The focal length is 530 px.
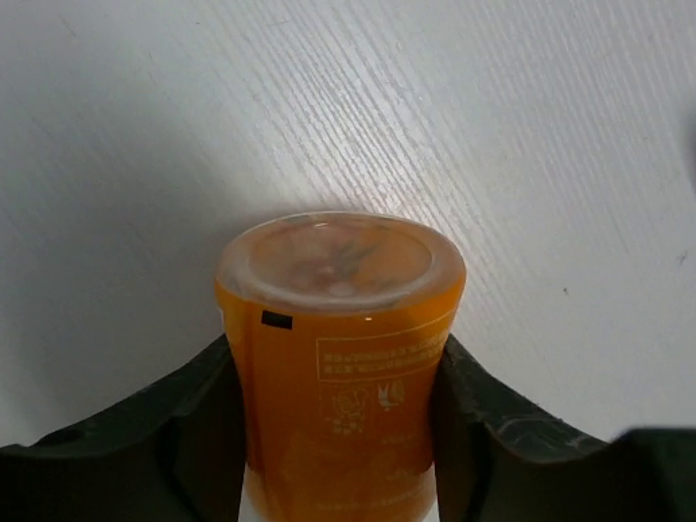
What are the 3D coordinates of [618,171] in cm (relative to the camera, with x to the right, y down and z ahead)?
(9.8, -3.2, 18.9)

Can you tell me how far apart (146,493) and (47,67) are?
0.429ft

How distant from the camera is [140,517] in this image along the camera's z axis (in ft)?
0.218

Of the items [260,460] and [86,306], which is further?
[86,306]

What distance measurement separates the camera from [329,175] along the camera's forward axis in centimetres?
17.0

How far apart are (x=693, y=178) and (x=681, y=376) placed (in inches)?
3.19

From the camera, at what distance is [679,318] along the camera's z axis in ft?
0.677

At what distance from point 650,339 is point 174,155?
19.0 centimetres

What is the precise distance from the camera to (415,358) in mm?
114

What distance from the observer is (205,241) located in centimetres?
16.6

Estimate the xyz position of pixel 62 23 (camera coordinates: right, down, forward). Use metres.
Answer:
(-0.079, -0.065, 0.149)

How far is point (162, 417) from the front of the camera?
0.084 meters

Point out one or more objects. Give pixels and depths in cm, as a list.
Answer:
- orange bottle (339,385): 10.8 cm

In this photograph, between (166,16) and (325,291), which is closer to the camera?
(325,291)

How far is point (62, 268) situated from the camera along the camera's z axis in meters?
0.160

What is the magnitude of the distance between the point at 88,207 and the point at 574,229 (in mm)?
162

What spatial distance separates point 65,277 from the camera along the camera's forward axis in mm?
160

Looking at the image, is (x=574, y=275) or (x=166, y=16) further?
(x=574, y=275)
